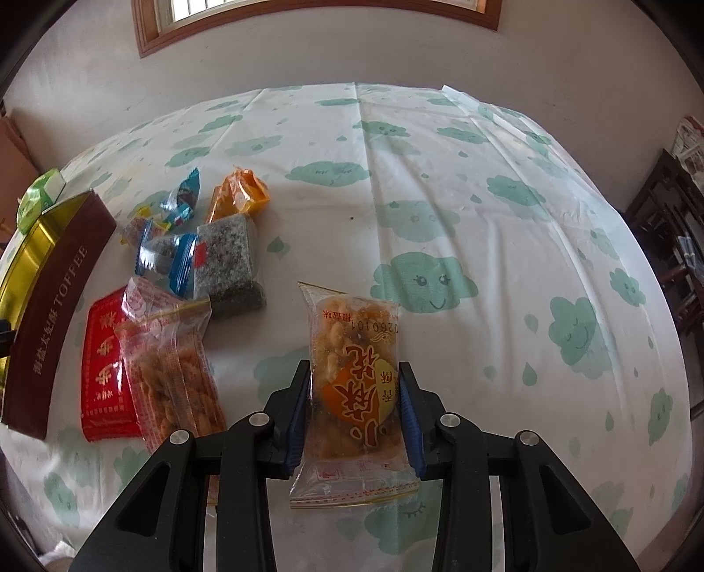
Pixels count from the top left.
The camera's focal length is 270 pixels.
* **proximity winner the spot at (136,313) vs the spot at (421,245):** spot at (136,313)
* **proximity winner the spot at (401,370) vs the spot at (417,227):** spot at (401,370)
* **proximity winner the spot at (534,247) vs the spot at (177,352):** spot at (177,352)
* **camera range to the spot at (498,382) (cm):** 12.8
